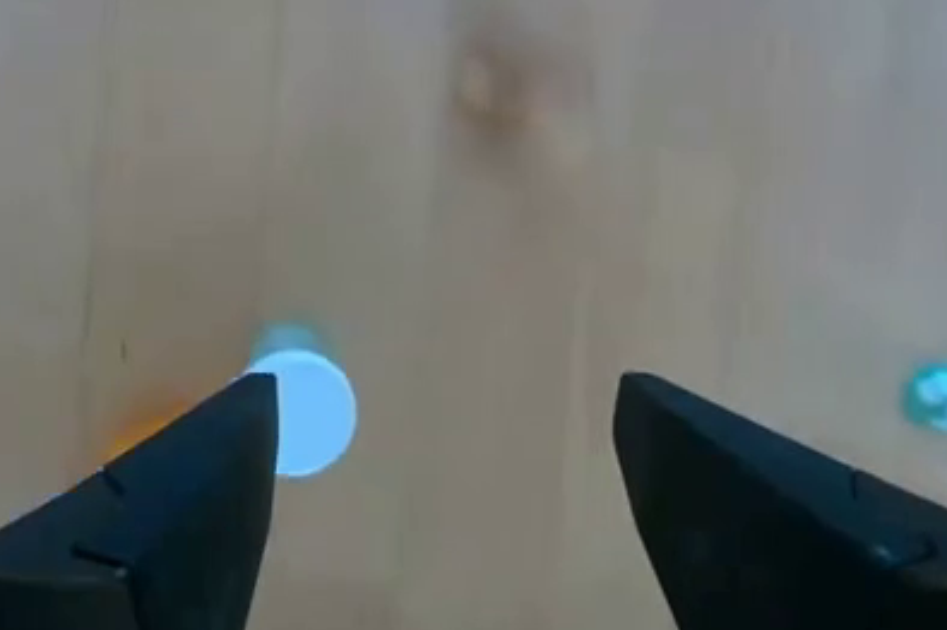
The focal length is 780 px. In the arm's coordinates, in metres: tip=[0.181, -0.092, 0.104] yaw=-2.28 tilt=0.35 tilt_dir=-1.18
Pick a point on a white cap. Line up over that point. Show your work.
White cap: pixel (313, 390)
Spot straight below the gripper: (342, 331)
Gap right in the image ~ -0.014 m
Gap up in the image ~ -0.007 m
Image right, in the arm's axes = (cos(yaw), sin(yaw)) = (cos(-2.28), sin(-2.28)) = (-0.651, -0.759)
Image up, in the arm's axes = (-sin(yaw), cos(yaw)) = (0.759, -0.651)
Move = gap right * image right + gap up * image up = -0.014 * (-0.651, -0.759) + (-0.007) * (0.759, -0.651) = (0.004, 0.015) m
New position = tip + move = (0.181, -0.092) + (0.004, 0.015) = (0.185, -0.077) m
Distance to move = sqrt(0.004**2 + 0.015**2) = 0.016 m
Lined up before moving (within 0.02 m)? 0.016 < 0.02, so yes
